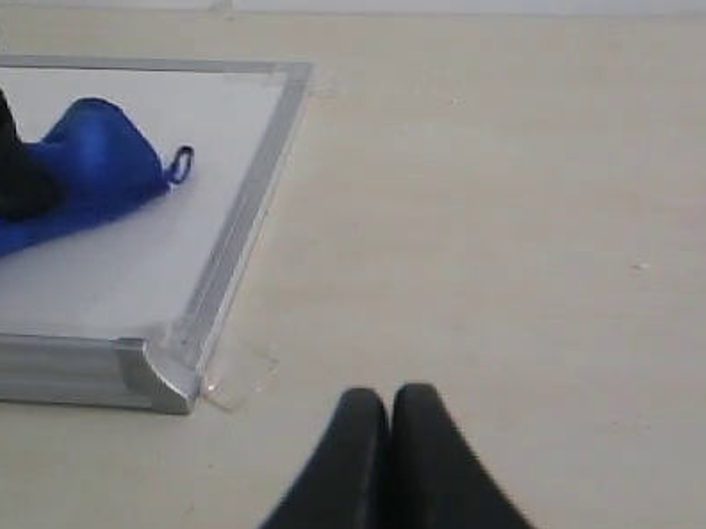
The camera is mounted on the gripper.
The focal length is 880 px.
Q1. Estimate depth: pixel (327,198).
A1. 18.8 inches.

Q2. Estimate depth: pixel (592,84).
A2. 22.0 inches.

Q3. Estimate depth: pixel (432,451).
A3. 3.9 inches.

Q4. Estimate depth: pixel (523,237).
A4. 17.4 inches.

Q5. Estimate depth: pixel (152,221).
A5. 17.8 inches.

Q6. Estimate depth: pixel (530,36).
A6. 24.5 inches.

